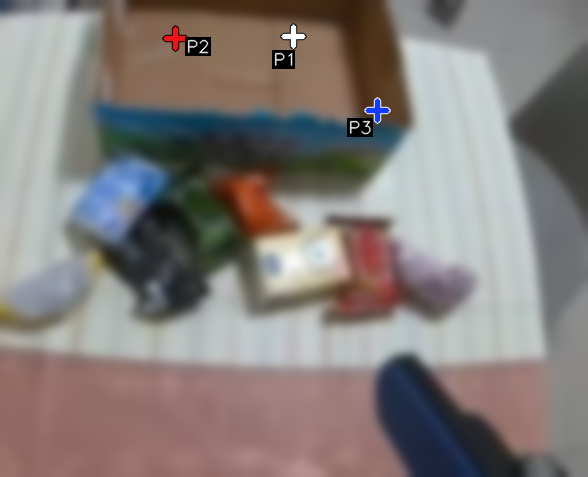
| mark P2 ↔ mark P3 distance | 279 mm |
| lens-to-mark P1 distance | 681 mm |
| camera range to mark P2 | 638 mm |
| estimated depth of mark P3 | 616 mm |
